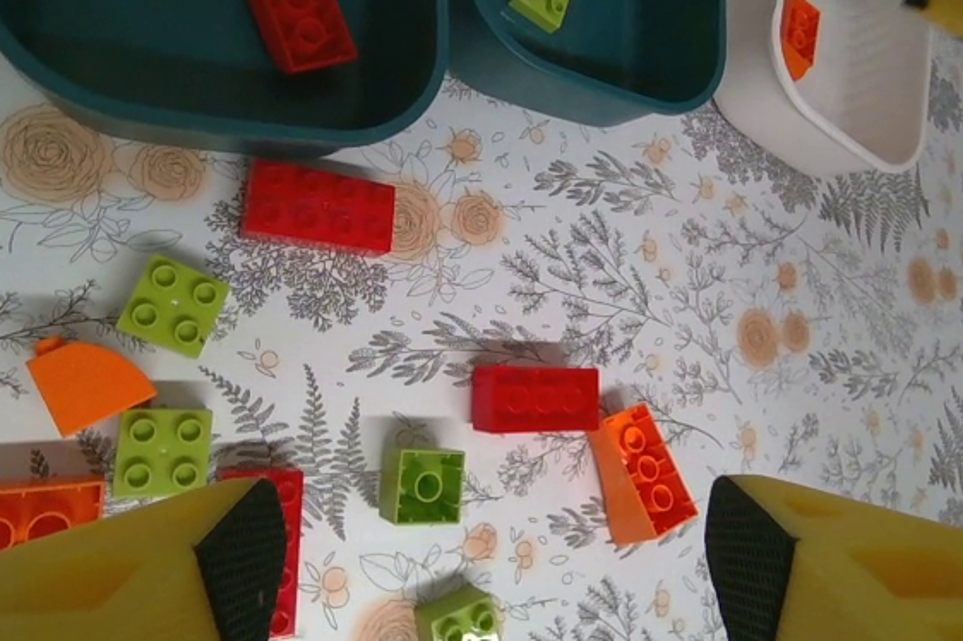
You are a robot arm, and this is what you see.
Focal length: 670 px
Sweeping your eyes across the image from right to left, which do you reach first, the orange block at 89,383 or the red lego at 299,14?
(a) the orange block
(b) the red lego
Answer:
(b) the red lego
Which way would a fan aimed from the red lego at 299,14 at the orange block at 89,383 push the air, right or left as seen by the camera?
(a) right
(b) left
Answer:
(b) left
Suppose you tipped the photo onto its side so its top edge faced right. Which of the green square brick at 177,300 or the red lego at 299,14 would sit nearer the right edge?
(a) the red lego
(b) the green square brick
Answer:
(a) the red lego
